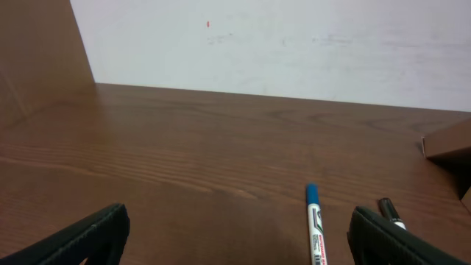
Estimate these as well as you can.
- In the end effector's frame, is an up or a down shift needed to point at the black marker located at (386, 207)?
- In the gripper's own frame, the vertical direction toward the black marker located at (386, 207) is down.
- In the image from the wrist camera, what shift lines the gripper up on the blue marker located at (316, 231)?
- Move 0.088 metres right and 0.141 metres down.
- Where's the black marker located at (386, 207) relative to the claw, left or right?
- Right, judging by the image.
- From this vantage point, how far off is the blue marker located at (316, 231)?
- The blue marker located at (316, 231) sits about 0.262 metres away.
